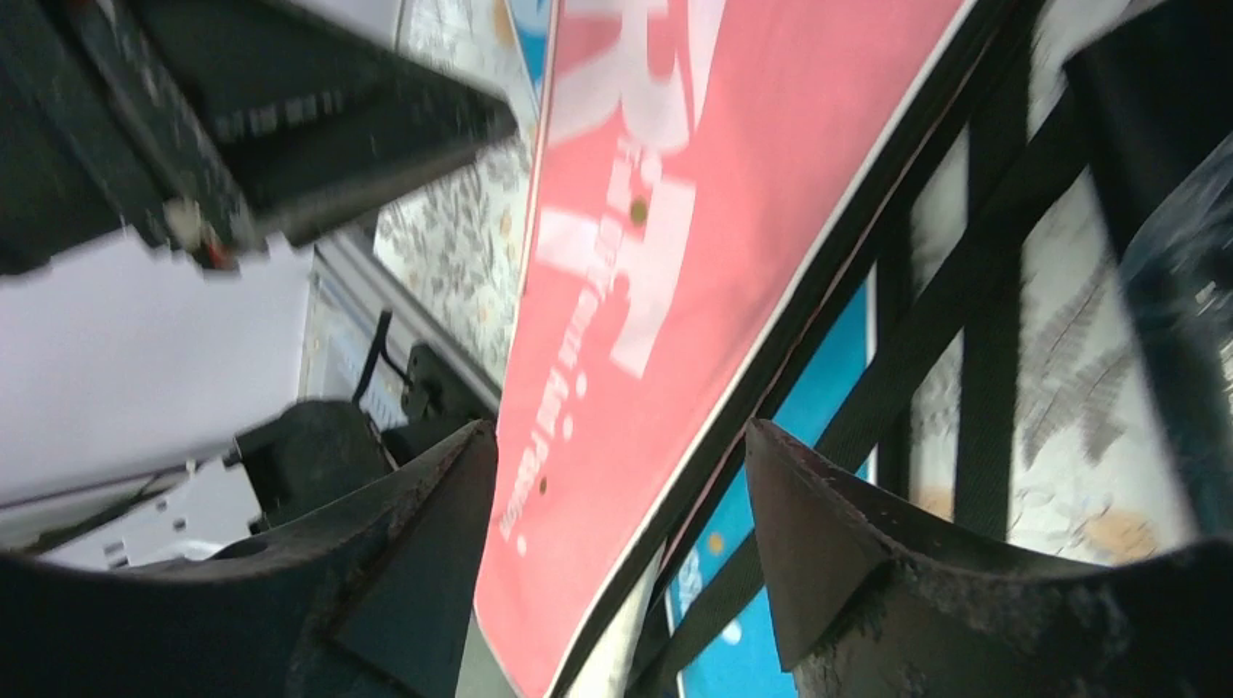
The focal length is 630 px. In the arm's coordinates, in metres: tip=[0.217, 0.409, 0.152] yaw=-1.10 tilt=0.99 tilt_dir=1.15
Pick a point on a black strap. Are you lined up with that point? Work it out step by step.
Black strap: pixel (1041, 175)
Spot straight below the gripper: (845, 366)
Gap right in the picture ~ 0.052 m
Gap up in the picture ~ 0.068 m
Picture right, in the arm's axes = (cos(yaw), sin(yaw)) = (cos(-1.10), sin(-1.10)) = (0.454, -0.891)
Picture up, in the arm's axes = (-sin(yaw), cos(yaw)) = (0.891, 0.454)
Move = gap right * picture right + gap up * picture up = 0.052 * (0.454, -0.891) + 0.068 * (0.891, 0.454) = (0.084, -0.015) m
Goal = tip + move = (0.217, 0.409) + (0.084, -0.015) = (0.301, 0.394) m
Distance to move = sqrt(0.084**2 + (-0.015)**2) = 0.085 m
Lined up (within 0.02 m)? 0.085 >= 0.02, so no
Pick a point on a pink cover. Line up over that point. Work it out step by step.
Pink cover: pixel (721, 101)
Spot straight below the gripper: (845, 366)
Gap right in the picture ~ -0.041 m
Gap up in the picture ~ 0.097 m
Picture right, in the arm's axes = (cos(yaw), sin(yaw)) = (cos(-1.10), sin(-1.10)) = (0.454, -0.891)
Picture up, in the arm's axes = (-sin(yaw), cos(yaw)) = (0.891, 0.454)
Move = gap right * picture right + gap up * picture up = -0.041 * (0.454, -0.891) + 0.097 * (0.891, 0.454) = (0.068, 0.081) m
Goal = tip + move = (0.217, 0.409) + (0.068, 0.081) = (0.285, 0.490) m
Distance to move = sqrt(0.068**2 + 0.081**2) = 0.106 m
Lined up before the move (within 0.02 m)? 0.106 >= 0.02, so no
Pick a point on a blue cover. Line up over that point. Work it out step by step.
Blue cover: pixel (746, 668)
Spot straight below the gripper: (845, 366)
Gap right in the picture ~ -0.035 m
Gap up in the picture ~ -0.138 m
Picture right, in the arm's axes = (cos(yaw), sin(yaw)) = (cos(-1.10), sin(-1.10)) = (0.454, -0.891)
Picture up, in the arm's axes = (-sin(yaw), cos(yaw)) = (0.891, 0.454)
Move = gap right * picture right + gap up * picture up = -0.035 * (0.454, -0.891) + (-0.138) * (0.891, 0.454) = (-0.139, -0.031) m
Goal = tip + move = (0.217, 0.409) + (-0.139, -0.031) = (0.078, 0.378) m
Distance to move = sqrt((-0.139)**2 + (-0.031)**2) = 0.142 m
Lined up before the move (within 0.02 m)? 0.142 >= 0.02, so no
